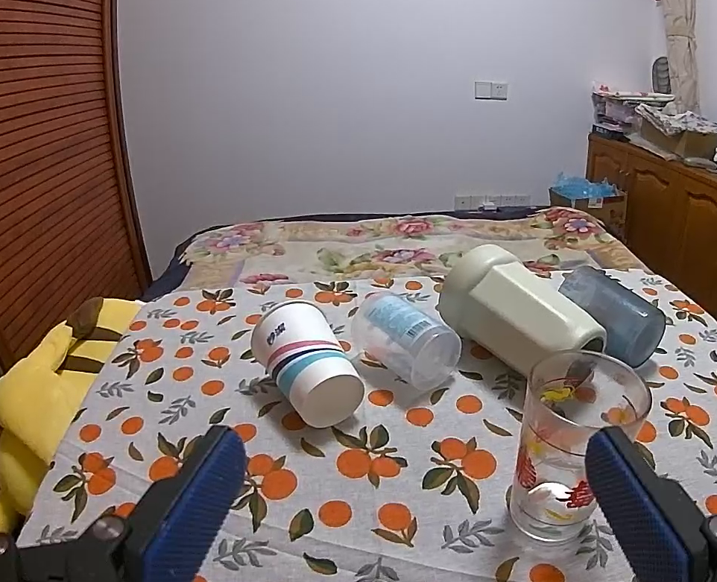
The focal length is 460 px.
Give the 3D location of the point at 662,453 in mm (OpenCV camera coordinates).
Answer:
(224, 123, 273)

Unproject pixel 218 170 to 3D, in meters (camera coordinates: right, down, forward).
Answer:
(-0.717, -0.604, 2.184)

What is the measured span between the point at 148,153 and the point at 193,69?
480 millimetres

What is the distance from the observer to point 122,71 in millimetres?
1894

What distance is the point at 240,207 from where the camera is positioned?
2.284 meters

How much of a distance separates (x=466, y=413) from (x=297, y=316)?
0.495ft

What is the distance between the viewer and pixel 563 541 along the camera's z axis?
22.5 centimetres

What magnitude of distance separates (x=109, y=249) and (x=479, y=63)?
1855mm

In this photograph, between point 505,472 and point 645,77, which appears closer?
point 505,472

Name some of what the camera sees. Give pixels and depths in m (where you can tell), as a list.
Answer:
- cream faceted mug (517, 308): 0.348 m
- striped paper cup (309, 365): 0.318 m
- clear plastic cup (405, 339)
- blue-grey tumbler (616, 312): 0.364 m
- yellow plush (33, 399): 0.453 m

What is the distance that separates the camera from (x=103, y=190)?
3.585 ft

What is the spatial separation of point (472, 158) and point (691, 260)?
1.209 meters

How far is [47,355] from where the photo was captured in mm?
532

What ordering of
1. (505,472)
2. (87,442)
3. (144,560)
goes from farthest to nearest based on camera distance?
(87,442) > (505,472) > (144,560)

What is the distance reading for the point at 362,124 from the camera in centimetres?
214.1

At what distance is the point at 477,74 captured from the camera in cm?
204.9

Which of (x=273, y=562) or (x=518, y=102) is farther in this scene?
(x=518, y=102)

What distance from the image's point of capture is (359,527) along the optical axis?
0.251m
